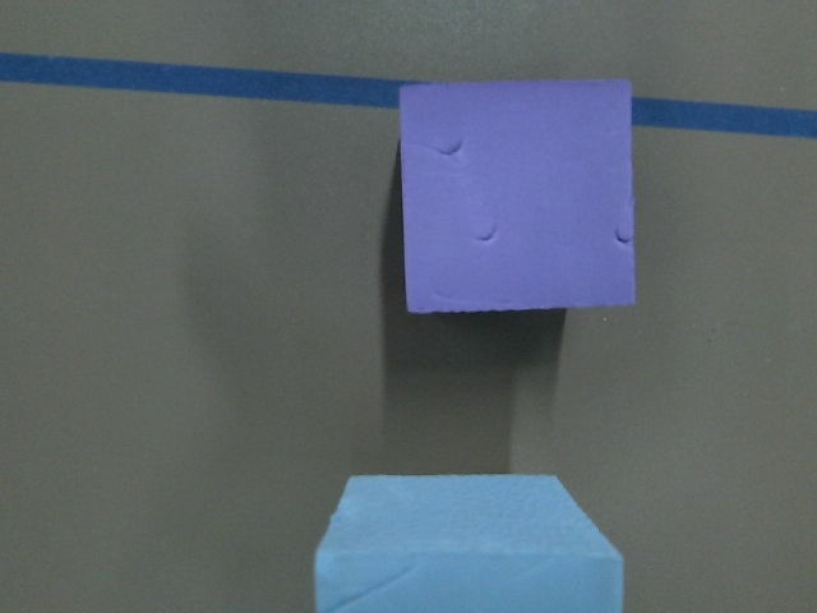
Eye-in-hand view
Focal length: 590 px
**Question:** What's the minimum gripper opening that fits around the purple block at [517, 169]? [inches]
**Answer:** Looks like 2.4 in.

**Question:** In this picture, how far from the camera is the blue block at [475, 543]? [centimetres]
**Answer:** Approximately 11.7 cm.

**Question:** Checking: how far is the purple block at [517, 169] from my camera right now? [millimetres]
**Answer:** It's about 155 mm away.

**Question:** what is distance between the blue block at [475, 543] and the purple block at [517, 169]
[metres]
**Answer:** Approximately 0.093 m.

